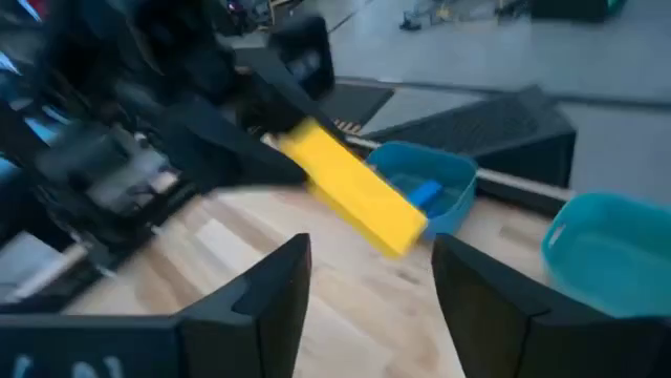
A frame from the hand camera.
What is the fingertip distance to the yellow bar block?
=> ~5 cm
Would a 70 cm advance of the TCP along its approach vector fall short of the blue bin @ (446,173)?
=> nope
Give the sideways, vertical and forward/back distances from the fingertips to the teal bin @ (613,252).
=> 27 cm to the right, then 12 cm down, then 20 cm forward
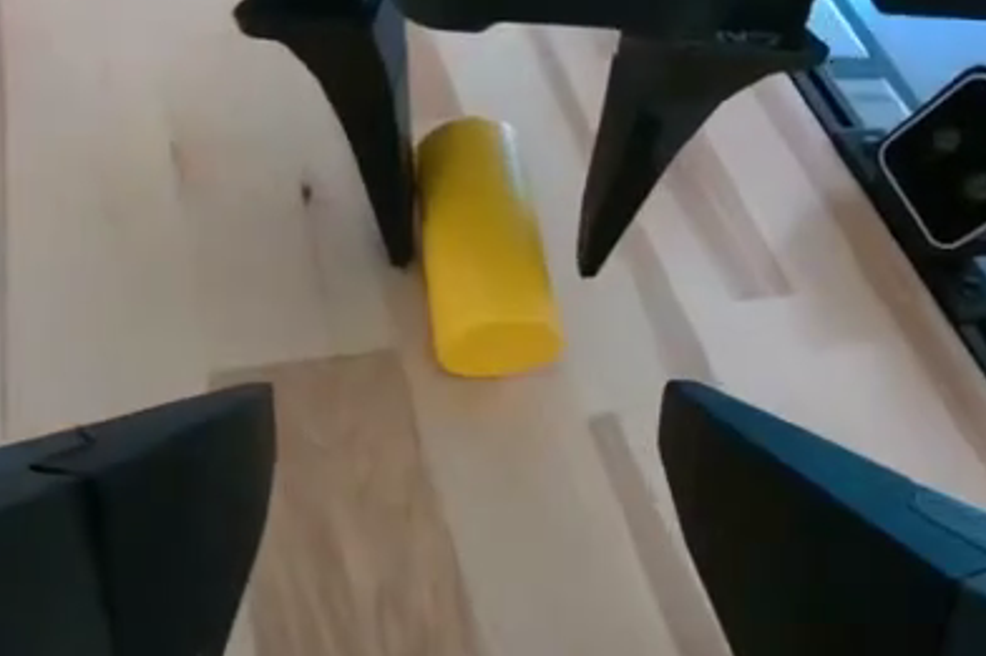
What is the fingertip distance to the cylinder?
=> ~8 cm
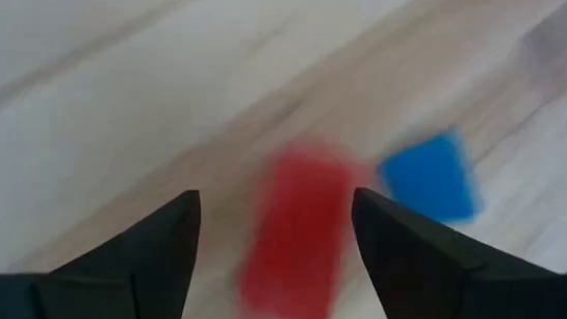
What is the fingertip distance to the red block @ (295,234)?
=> ~2 cm
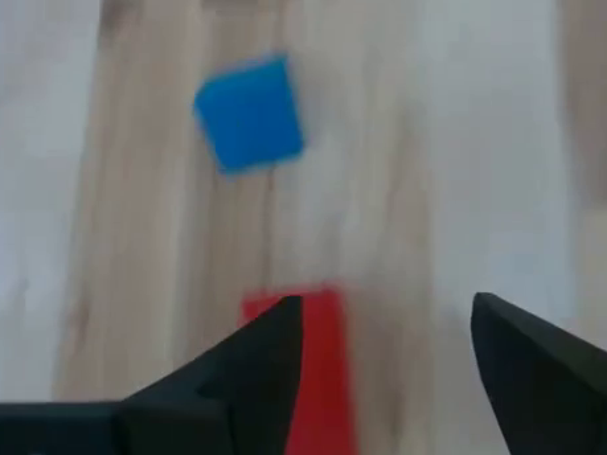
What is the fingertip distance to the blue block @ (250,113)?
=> ~8 cm
